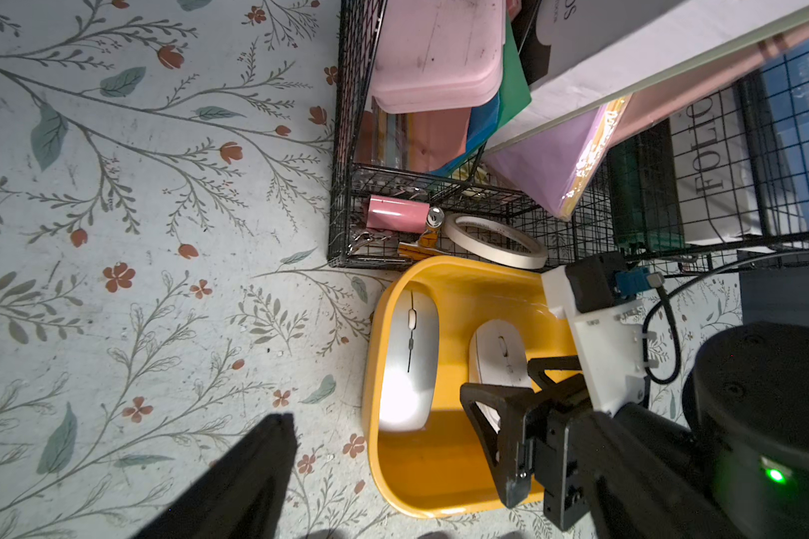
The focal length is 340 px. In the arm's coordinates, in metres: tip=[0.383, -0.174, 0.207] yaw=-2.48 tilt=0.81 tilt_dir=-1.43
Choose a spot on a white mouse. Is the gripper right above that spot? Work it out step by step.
White mouse: pixel (409, 361)
Spot straight below the gripper: (317, 355)
Error right in the picture ≈ 0.064 m
Error up in the picture ≈ -0.004 m
Picture right, in the arm's axes = (cos(yaw), sin(yaw)) = (cos(-2.48), sin(-2.48)) = (-0.789, -0.614)
Picture up, in the arm's axes = (-sin(yaw), cos(yaw)) = (0.614, -0.789)
Move = error right * picture right + error up * picture up = 0.064 * (-0.789, -0.614) + (-0.004) * (0.614, -0.789) = (-0.053, -0.036) m
Goal = tip + move = (0.383, -0.174) + (-0.053, -0.036) = (0.330, -0.210) m
Distance to move = sqrt((-0.053)^2 + (-0.036)^2) = 0.064 m
Lined up (within 0.02 m)? 0.064 >= 0.02, so no
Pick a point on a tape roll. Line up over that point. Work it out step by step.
Tape roll: pixel (533, 259)
Spot straight below the gripper: (317, 355)
Error right in the picture ≈ 0.142 m
Error up in the picture ≈ 0.068 m
Picture right, in the arm's axes = (cos(yaw), sin(yaw)) = (cos(-2.48), sin(-2.48)) = (-0.789, -0.614)
Picture up, in the arm's axes = (-sin(yaw), cos(yaw)) = (0.614, -0.789)
Move = error right * picture right + error up * picture up = 0.142 * (-0.789, -0.614) + 0.068 * (0.614, -0.789) = (-0.070, -0.141) m
Goal = tip + move = (0.383, -0.174) + (-0.070, -0.141) = (0.313, -0.315) m
Distance to move = sqrt((-0.070)^2 + (-0.141)^2) = 0.157 m
Already lined up (within 0.02 m)? 0.157 >= 0.02, so no
